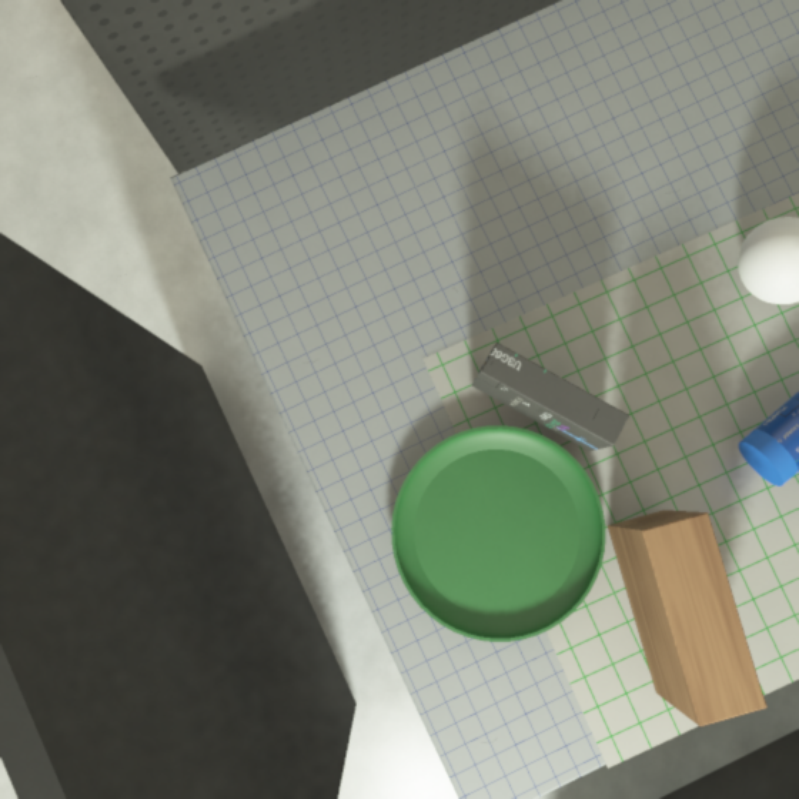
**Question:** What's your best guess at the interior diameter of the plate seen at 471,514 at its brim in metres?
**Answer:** 0.160 m

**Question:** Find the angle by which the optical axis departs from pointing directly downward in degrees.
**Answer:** 6 deg

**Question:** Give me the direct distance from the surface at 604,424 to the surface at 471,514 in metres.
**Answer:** 0.135 m

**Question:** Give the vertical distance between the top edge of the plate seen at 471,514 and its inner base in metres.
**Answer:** 0.012 m

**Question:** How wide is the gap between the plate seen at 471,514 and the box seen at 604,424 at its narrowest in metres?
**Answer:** 0.009 m

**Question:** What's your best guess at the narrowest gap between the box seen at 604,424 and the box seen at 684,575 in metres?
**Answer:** 0.060 m

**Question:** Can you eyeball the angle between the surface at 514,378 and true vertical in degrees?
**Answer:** 89 deg

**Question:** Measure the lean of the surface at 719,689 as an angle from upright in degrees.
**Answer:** 90 deg

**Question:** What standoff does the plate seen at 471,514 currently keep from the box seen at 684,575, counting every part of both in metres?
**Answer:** 0.005 m

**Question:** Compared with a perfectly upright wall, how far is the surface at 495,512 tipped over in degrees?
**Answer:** 90 deg

